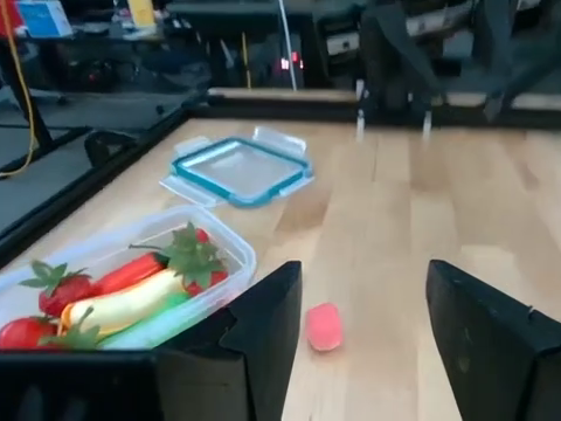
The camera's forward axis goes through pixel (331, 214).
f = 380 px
Could you estimate how far the tupperware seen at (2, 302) is from the gripper's fingertips in each direction? Please give signed x, y, z in m, where the axes are x right, y down, z forward. Answer: (-0.236, 0.041, 0.148)
Compute the position of the red pepper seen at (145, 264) relative to the camera in m. Axis convention: x right, y down, z forward. Answer: (-0.150, 0.040, 0.302)
